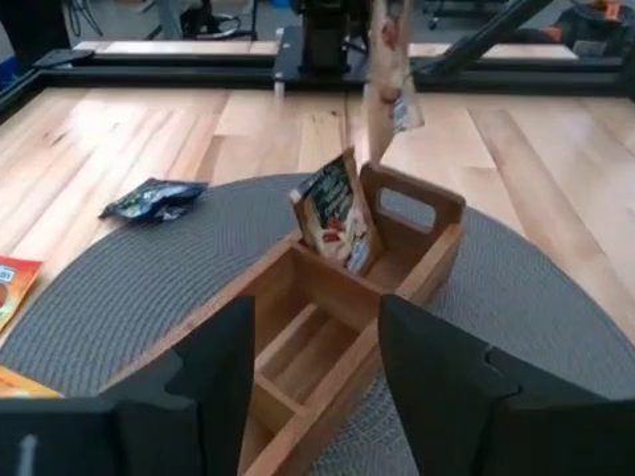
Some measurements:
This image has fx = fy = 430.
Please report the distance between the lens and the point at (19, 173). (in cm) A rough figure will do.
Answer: 38 centimetres
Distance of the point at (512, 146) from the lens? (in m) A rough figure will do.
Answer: 0.44 metres
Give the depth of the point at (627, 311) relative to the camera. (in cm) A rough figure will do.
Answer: 29 centimetres
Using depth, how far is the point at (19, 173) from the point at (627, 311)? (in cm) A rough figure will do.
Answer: 50 centimetres
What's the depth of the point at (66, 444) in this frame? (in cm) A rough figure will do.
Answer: 3 centimetres
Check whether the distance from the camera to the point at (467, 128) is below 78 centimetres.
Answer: yes
